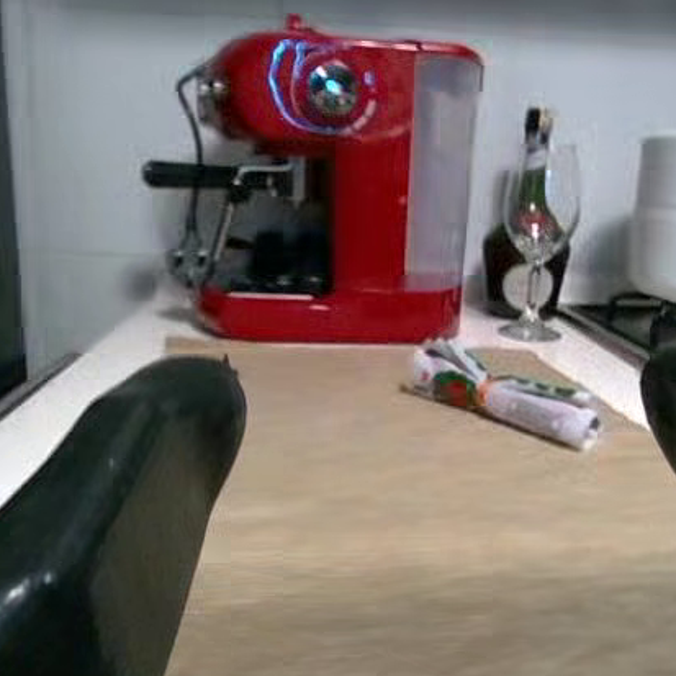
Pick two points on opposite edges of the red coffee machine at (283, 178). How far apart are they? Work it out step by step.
Physical span ≈ 28.7 cm
Endpoints: (148, 166), (467, 196)
Span in the image = √((467 − 148)² + (196 − 166)²) = 320 px
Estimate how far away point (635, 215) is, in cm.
66.0
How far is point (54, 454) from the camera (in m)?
0.068
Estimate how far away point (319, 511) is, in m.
0.286
